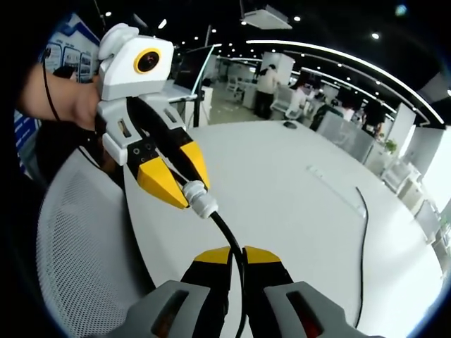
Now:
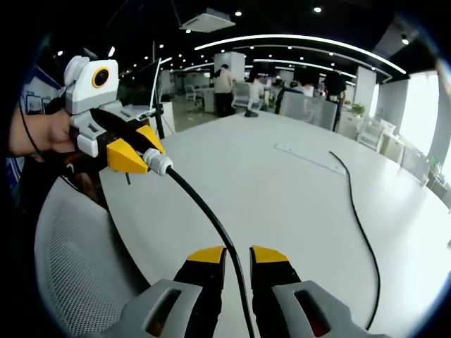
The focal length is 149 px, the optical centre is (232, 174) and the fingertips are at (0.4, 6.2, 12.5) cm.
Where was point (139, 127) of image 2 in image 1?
[184, 143]
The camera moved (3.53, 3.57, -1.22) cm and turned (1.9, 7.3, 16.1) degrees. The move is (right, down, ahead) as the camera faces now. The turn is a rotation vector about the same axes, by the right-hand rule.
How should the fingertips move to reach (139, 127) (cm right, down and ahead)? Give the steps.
Match in image 1: (184, 143)
Lens distortion: too large to triangulate
Depth ≈ 14.3 cm
Right of the camera ≈ -10.9 cm
Down from the camera ≈ -5.6 cm
From the fingertips = (right, down, depth) - fingertips = (-10.9, -5.6, 14.3) - (0.4, 6.2, 12.5) = (-11.3, -11.8, 1.8) cm
Between the fingers? no
